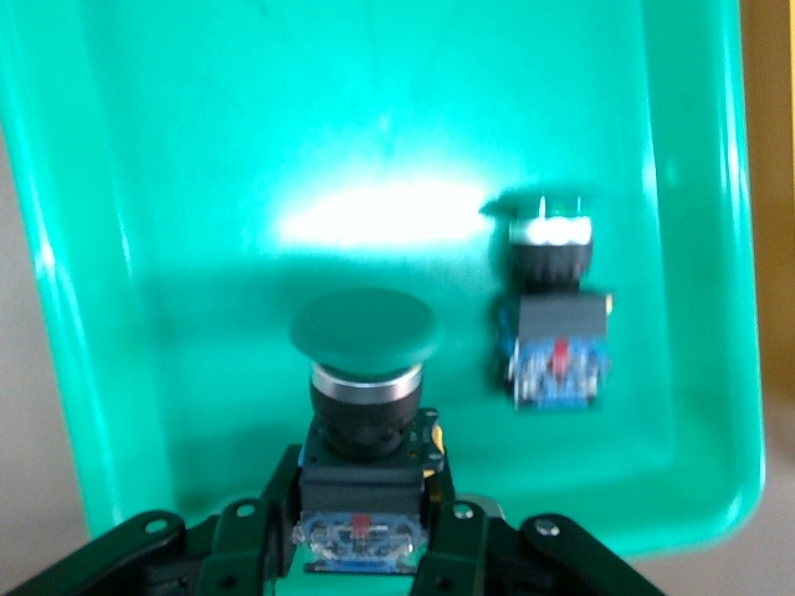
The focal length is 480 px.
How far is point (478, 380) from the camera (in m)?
0.199
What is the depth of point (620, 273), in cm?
19.8
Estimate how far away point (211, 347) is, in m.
0.192
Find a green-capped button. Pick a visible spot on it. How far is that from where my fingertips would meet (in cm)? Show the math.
Where the fingertips would meet: at (369, 474), depth: about 16.4 cm
Green-capped button: at (363, 332), depth: about 12.5 cm
Ahead = object depth - fingertip depth = 12.5 - 16.4 = -3.9 cm
Right of the fingertips: about 0.1 cm
Down from the fingertips: about -5.1 cm
Total distance = sqrt(ahead^2 + right^2 + down^2) = sqrt((-3.9)^2 + 0.1^2 + (-5.1)^2) = 6.4 cm
